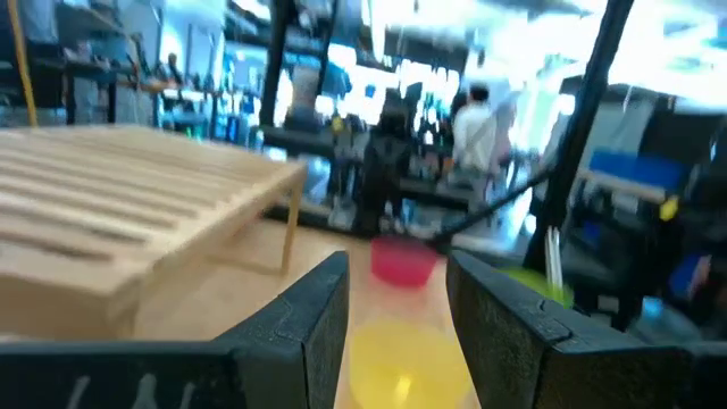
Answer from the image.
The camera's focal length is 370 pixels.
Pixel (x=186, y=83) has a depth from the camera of 4.12 metres.
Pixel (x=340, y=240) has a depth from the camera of 0.74 metres.
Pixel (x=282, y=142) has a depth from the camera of 1.13 metres.
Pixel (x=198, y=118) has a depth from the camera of 4.32 metres.
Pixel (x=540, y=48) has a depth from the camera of 3.20 metres.
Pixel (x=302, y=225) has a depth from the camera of 0.77 metres.
